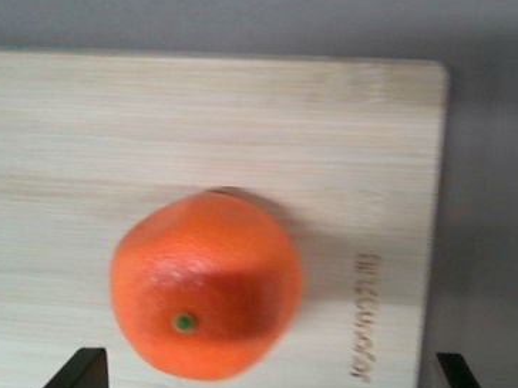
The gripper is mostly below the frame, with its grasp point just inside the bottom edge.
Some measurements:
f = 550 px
how far till the fingertips are even with the orange at <205, 283>
1.5 inches
Measure the sideways offset of the orange at <205, 283> from the jaws.
1.0 inches to the left
Vertical offset of the orange at <205, 283> w.r.t. gripper axis, gripper frame.
0.8 inches up
